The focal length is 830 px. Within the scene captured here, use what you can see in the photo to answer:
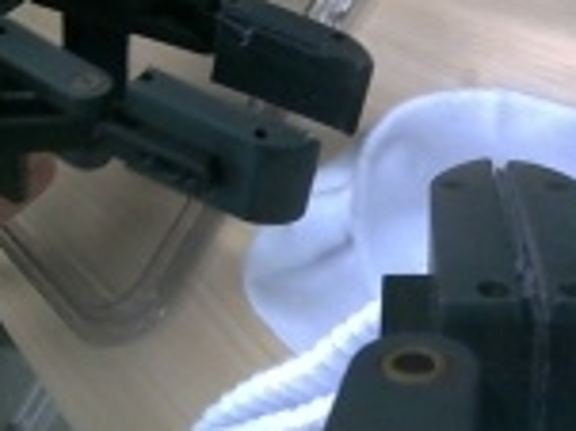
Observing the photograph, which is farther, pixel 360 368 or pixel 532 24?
pixel 532 24

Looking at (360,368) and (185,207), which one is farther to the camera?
(185,207)

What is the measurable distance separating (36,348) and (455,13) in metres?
0.183

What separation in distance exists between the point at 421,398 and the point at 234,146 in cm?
10.9

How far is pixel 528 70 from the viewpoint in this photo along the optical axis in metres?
0.201

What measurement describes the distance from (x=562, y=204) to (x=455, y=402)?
46 mm

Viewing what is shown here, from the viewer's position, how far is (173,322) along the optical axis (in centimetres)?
25.9

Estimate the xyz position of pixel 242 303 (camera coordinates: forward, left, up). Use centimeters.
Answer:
(24.3, 1.2, -2.5)

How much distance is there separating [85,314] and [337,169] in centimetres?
11.0

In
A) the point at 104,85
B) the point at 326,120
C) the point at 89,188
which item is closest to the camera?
the point at 104,85

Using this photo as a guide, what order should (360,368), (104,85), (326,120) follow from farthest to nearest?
(326,120) → (104,85) → (360,368)

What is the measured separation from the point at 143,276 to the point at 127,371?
29 mm

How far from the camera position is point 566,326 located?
0.256 feet

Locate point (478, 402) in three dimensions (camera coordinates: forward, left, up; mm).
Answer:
(66, -16, -15)

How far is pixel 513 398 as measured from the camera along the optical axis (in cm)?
8.1

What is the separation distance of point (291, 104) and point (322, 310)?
0.053 metres

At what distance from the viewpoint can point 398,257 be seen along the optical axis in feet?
0.644

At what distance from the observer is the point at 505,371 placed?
81 millimetres

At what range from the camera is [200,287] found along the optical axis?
0.257 m

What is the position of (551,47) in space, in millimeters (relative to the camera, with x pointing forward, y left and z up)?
(199, -66, 42)

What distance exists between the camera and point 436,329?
0.085 meters

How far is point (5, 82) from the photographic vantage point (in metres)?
0.175
